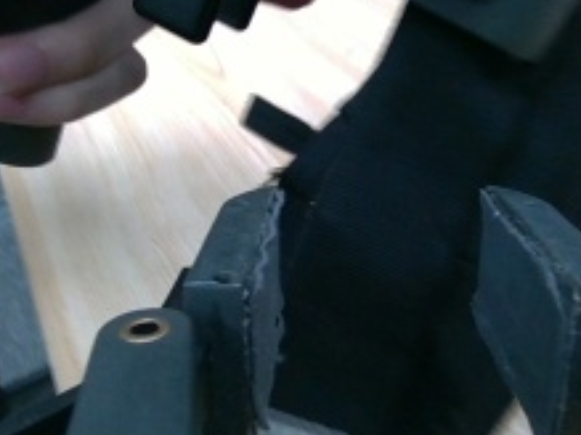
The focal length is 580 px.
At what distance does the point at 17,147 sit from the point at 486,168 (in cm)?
12.2

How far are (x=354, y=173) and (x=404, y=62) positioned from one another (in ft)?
0.090

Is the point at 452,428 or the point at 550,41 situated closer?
the point at 550,41

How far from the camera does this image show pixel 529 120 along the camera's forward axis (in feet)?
0.412

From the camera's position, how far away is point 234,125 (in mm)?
297

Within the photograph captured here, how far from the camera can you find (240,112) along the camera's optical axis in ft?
1.001

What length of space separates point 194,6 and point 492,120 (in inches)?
2.77

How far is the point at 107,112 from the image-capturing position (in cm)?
32.4

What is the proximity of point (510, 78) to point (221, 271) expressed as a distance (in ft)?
0.280

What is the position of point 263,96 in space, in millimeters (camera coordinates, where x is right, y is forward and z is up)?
(-14, 310, 65)

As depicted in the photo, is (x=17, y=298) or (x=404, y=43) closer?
(x=404, y=43)

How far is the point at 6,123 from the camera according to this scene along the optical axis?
6.02 inches

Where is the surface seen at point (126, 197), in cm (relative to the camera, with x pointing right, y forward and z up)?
(-7.5, 27.1, 0.9)

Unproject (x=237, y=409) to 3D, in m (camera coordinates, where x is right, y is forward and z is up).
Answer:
(-0.007, 0.074, -0.024)

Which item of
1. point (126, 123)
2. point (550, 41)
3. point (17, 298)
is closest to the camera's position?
point (550, 41)

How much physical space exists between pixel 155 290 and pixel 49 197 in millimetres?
87

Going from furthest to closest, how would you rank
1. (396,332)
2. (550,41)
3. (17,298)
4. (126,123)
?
(17,298), (126,123), (396,332), (550,41)

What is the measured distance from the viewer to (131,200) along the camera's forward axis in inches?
10.60

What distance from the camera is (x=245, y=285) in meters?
0.071

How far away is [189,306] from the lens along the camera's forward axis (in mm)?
71

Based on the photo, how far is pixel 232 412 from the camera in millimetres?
74

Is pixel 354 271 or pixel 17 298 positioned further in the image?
pixel 17 298

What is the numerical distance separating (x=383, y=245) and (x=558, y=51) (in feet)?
0.194
